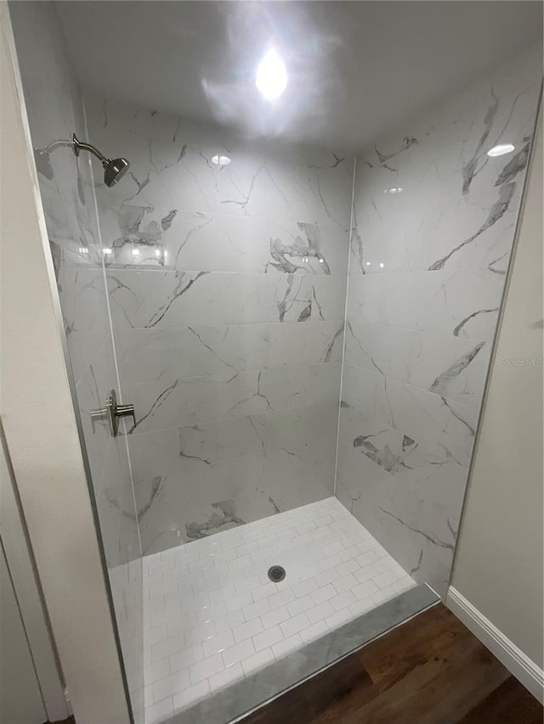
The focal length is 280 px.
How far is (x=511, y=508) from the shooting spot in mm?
1043

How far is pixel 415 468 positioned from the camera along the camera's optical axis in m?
1.41

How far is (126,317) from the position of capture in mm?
1307

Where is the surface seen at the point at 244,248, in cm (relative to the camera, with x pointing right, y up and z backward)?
(-14, 59, -146)

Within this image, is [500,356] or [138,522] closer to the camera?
[500,356]

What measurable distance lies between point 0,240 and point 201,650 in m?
1.58

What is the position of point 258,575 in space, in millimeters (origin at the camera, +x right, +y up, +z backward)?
(-70, -1140, -1511)

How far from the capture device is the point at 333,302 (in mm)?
1724

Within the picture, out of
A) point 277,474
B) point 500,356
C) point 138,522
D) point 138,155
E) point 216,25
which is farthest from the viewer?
point 277,474

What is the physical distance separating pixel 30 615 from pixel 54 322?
2.56 feet

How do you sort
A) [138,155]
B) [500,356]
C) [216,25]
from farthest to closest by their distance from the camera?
[138,155], [500,356], [216,25]

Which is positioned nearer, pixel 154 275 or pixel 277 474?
pixel 154 275

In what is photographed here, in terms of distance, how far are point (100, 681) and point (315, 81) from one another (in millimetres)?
1995

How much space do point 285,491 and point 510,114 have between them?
81.4 inches

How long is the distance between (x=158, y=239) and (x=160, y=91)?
539 millimetres

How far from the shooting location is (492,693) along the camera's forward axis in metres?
1.02

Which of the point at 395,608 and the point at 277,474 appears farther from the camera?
the point at 277,474

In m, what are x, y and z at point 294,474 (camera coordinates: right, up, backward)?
(0.15, -0.75, -1.90)

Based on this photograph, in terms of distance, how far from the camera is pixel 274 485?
1853mm

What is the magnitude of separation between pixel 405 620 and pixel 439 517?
478 millimetres

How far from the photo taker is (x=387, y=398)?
1.54 meters

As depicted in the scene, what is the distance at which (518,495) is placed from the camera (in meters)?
1.02

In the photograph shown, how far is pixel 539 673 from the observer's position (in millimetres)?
995
